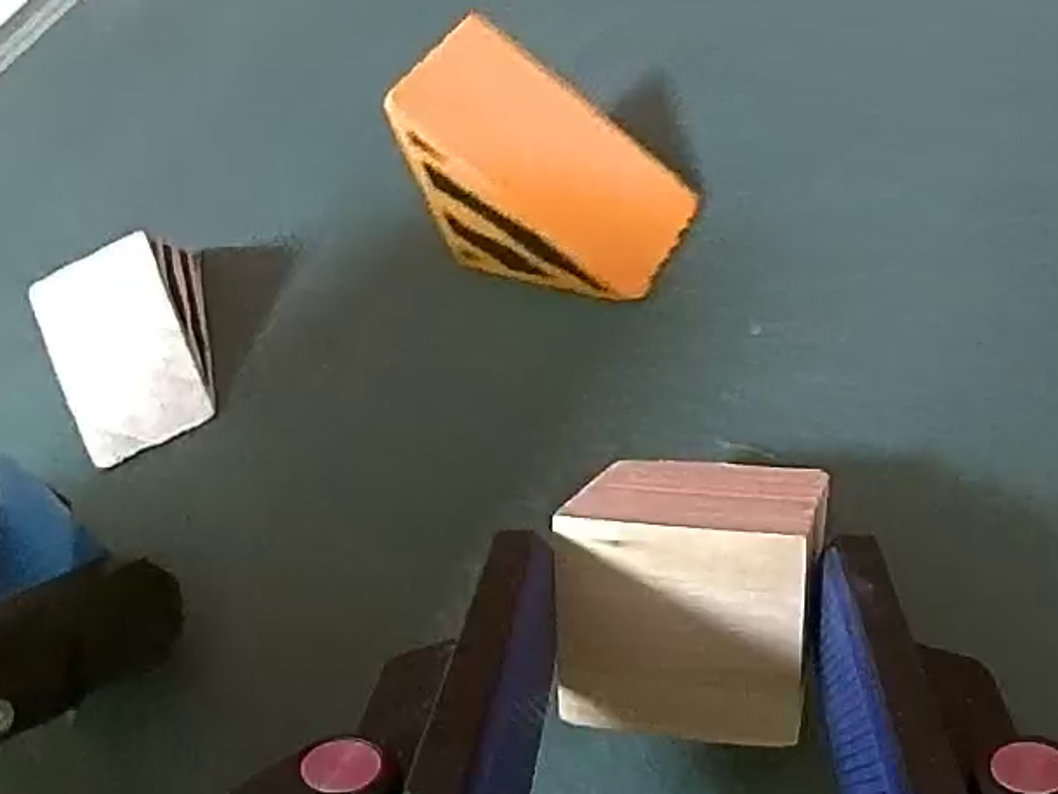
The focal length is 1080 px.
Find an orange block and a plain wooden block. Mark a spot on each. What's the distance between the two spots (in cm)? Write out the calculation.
Orange block: pixel (534, 185), depth ~ 19.5 cm
Plain wooden block: pixel (678, 562), depth ~ 11.5 cm
Offset in the image plane ~ 5.5 cm
Depth offset = 19.5 - 11.5 = 8.0 cm
Straight-line distance = sqrt(offset in the image plane**2 + depth offset**2) = sqrt(5.5**2 + 8.0**2) = 9.7 cm
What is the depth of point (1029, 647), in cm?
13.6
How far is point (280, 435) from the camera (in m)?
0.19
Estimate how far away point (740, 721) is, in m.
0.12
